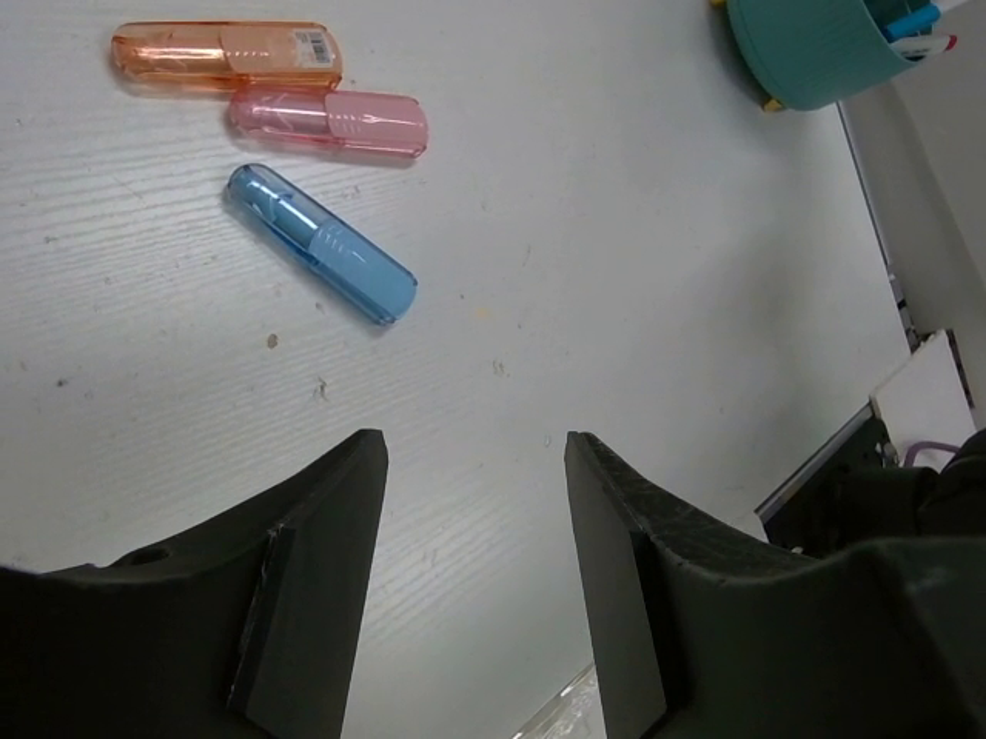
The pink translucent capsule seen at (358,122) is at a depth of 10.1in.
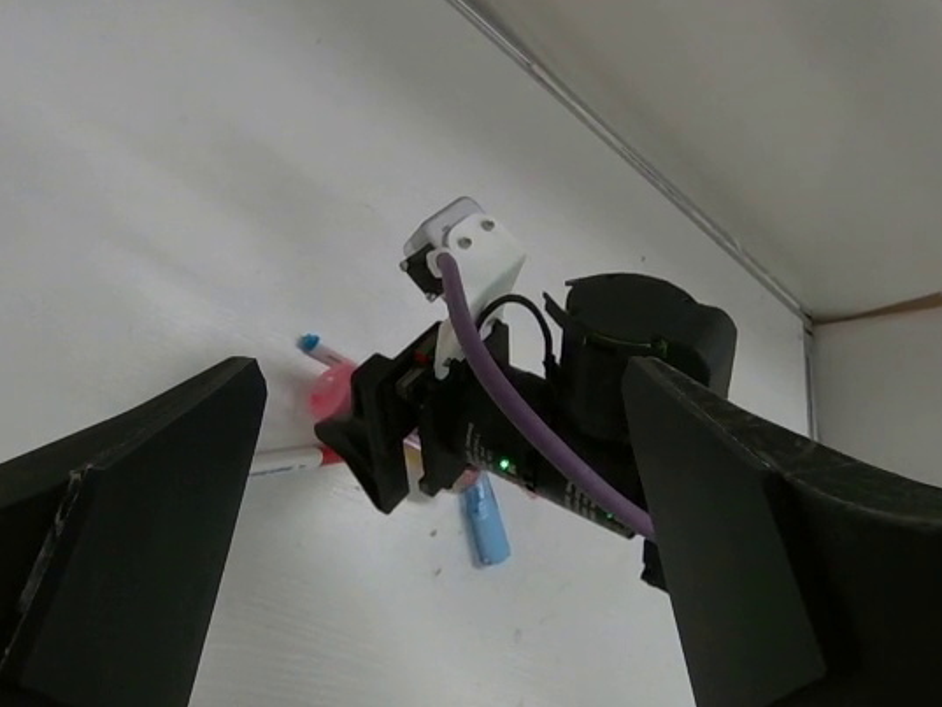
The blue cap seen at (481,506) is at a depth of 20.3in.
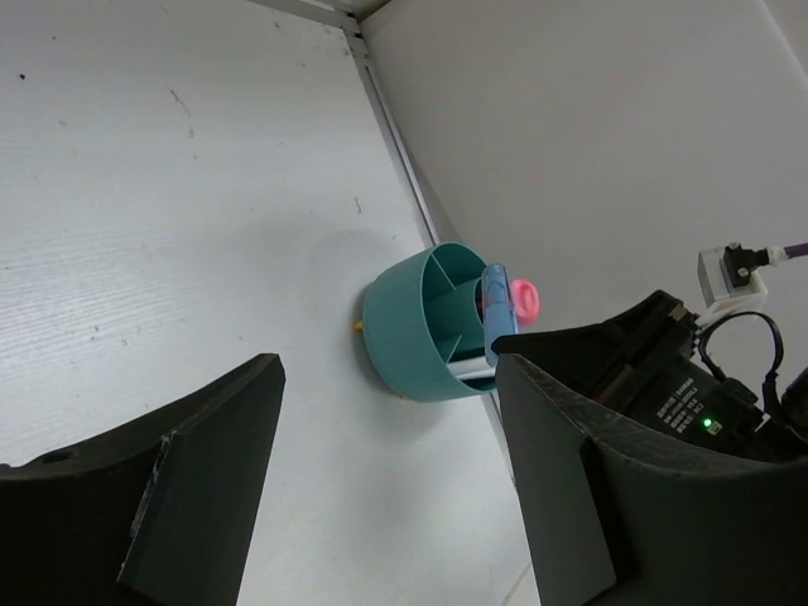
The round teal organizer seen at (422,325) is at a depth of 16.4in.
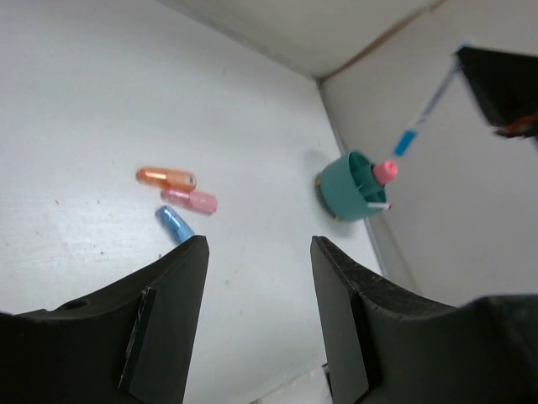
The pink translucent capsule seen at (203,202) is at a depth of 19.2in.
